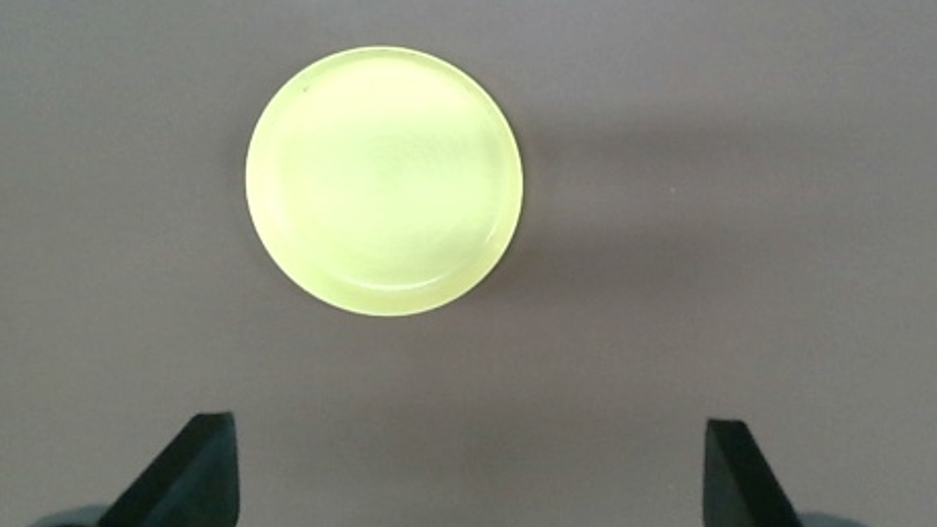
Would you say the yellow plate @ x=386, y=179 is less than 20 centimeters from the gripper's fingertips? Format: JSON
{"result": false}

